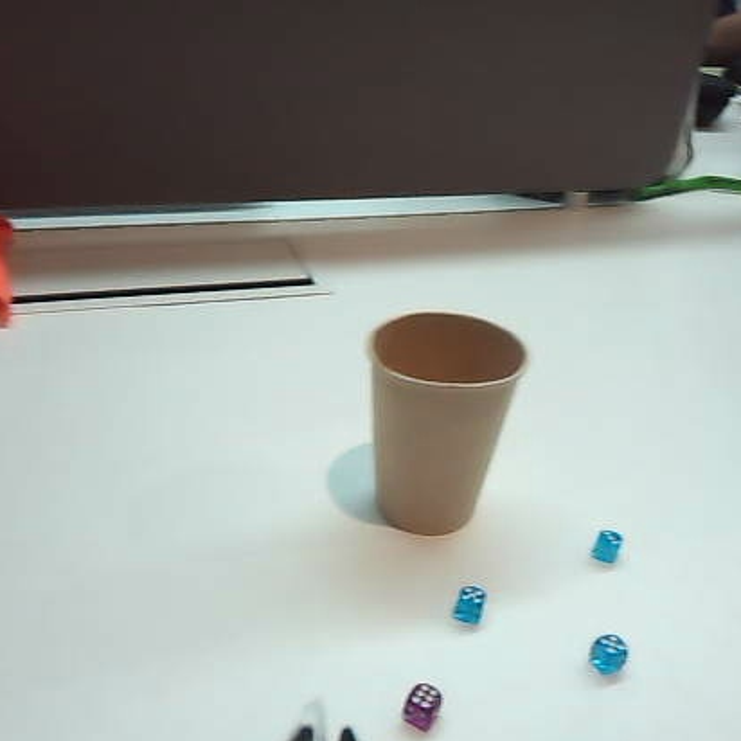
(1) Check which of the purple dice and the paper cup is farther from the camera. Use a full sentence.
Solution: Measured from the camera, the farther of the purple dice and the paper cup is the paper cup.
(2) Can u tell how long the paper cup is
Use a full sentence.
Solution: A ruler laid along the paper cup would read about 11.0 cm.
(3) Tell me the width of the paper cup in the real world. Use a full sentence.
Solution: In reality, the paper cup is 6.1 cm wide.
